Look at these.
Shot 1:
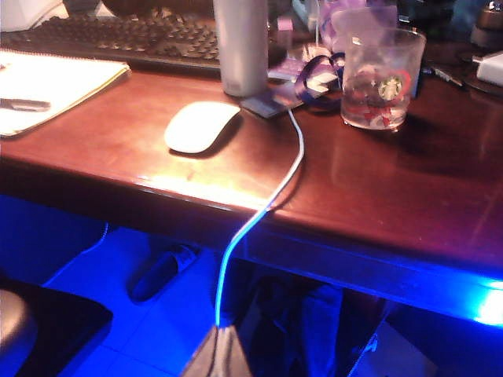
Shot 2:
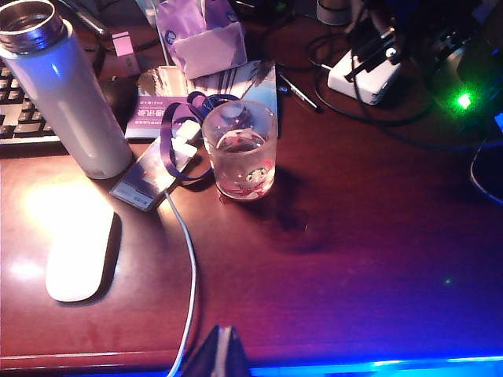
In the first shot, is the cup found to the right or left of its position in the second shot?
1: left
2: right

2: right

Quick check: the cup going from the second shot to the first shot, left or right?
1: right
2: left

1: right

